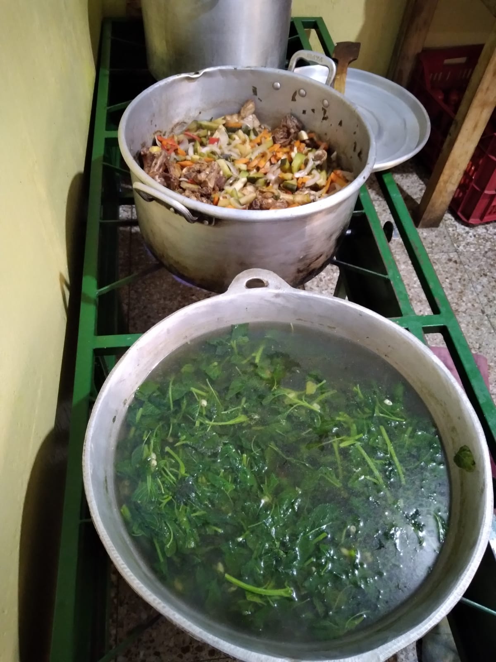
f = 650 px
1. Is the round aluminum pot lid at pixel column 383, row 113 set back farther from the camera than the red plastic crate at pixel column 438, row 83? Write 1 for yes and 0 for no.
0
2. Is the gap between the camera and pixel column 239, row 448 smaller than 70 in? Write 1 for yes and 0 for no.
1
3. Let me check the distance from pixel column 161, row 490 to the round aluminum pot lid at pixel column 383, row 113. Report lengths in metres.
1.023
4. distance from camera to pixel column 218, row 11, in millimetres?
1153
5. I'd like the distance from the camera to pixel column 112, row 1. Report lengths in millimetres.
1584
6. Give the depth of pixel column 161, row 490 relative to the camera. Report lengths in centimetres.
83.4
